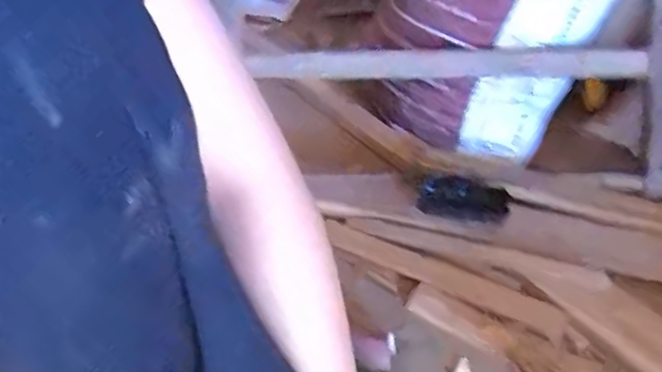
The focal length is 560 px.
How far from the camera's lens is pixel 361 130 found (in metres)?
0.88

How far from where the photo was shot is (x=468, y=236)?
673 mm

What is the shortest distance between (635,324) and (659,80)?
1.080 feet

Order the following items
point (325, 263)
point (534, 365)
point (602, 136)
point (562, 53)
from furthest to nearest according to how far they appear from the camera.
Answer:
point (602, 136) > point (562, 53) > point (534, 365) > point (325, 263)

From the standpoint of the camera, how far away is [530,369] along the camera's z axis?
551mm

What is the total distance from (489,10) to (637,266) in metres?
0.36

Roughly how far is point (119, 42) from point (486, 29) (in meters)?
0.56

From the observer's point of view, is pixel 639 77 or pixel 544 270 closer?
pixel 544 270

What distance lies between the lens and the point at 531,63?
2.354 ft

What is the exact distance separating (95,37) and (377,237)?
0.51m

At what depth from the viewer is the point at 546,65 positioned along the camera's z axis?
714 millimetres

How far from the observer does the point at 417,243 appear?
27.40 inches

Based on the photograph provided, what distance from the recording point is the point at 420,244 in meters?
0.69

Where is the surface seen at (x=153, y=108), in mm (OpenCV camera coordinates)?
(-79, -35, 259)

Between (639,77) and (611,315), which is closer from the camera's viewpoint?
(611,315)

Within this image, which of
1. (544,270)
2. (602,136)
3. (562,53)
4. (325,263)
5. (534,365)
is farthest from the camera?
(602,136)

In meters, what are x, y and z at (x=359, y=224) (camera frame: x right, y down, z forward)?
(0.039, 0.050, 0.730)

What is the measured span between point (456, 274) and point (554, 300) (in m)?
0.12

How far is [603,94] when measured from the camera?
2.422ft

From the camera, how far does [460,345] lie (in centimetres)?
59.5

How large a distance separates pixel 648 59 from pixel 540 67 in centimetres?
14.1

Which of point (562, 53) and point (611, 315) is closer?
point (611, 315)

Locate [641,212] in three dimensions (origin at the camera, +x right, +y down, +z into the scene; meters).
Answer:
(0.392, 0.034, 0.677)
